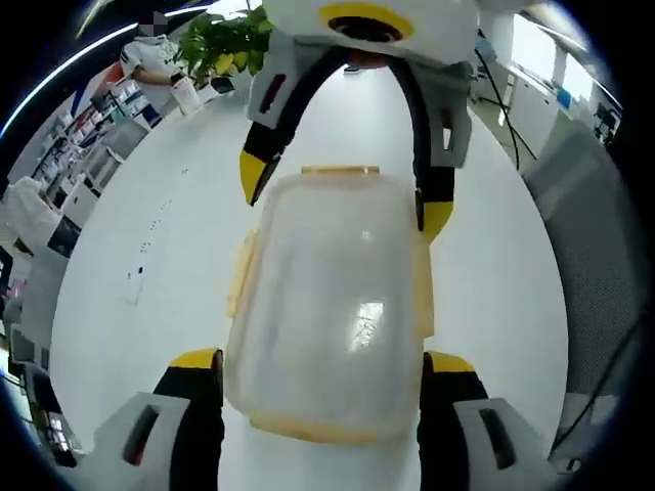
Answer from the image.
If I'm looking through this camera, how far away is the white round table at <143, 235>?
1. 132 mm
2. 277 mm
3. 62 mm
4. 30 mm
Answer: 2
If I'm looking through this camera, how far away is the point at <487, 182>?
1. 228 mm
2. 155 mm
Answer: 1
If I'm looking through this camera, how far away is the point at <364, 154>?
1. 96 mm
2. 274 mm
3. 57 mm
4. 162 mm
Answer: 2
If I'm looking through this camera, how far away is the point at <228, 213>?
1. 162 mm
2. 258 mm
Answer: 2
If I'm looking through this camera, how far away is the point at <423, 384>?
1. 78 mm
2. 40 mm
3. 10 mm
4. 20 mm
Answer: 1
